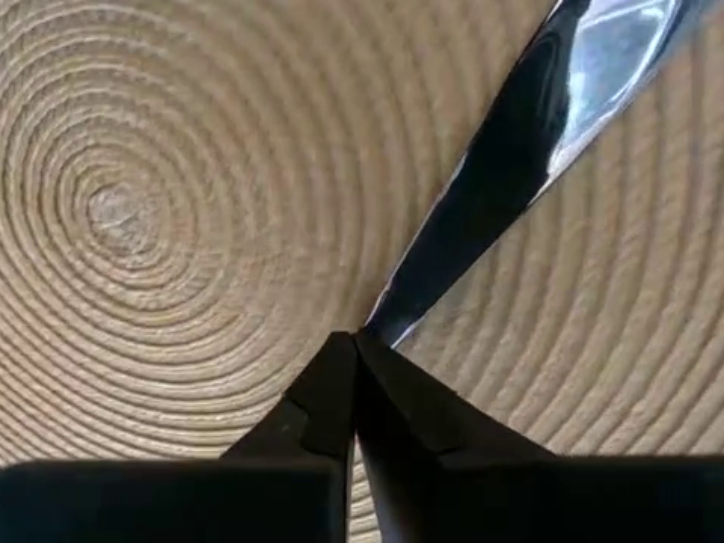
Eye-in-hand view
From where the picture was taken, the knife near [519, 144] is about 87 millimeters away.
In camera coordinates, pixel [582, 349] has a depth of 98 millimeters.
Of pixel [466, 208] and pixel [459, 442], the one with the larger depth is pixel [466, 208].
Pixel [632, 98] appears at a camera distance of 82 millimeters.
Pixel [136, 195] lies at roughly 102 millimeters from the camera.
